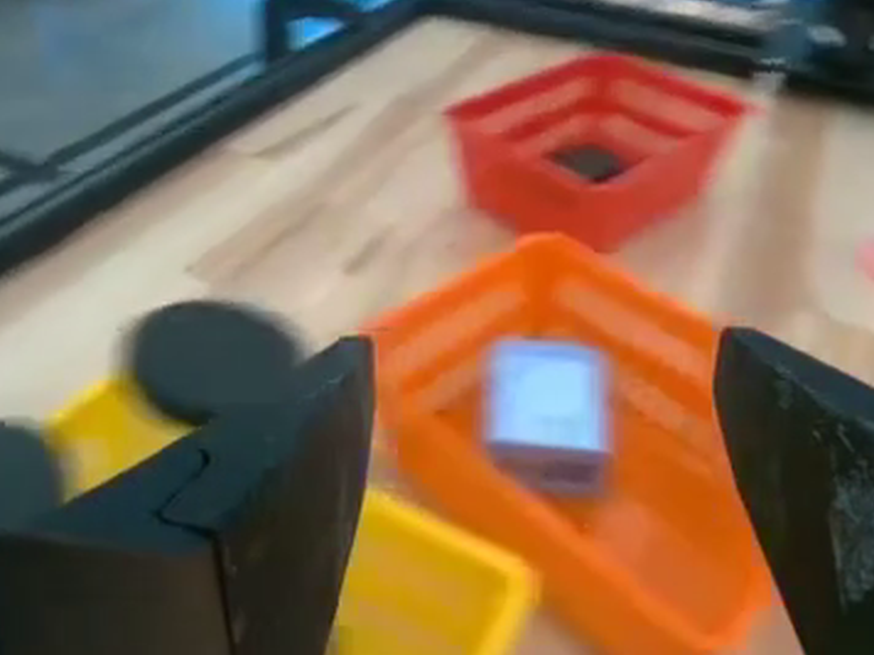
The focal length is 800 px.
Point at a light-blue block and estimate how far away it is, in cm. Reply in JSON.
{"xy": [551, 415], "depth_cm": 29.1}
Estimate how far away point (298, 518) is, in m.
0.073
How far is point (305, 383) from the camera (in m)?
0.087
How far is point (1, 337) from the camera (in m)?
0.351
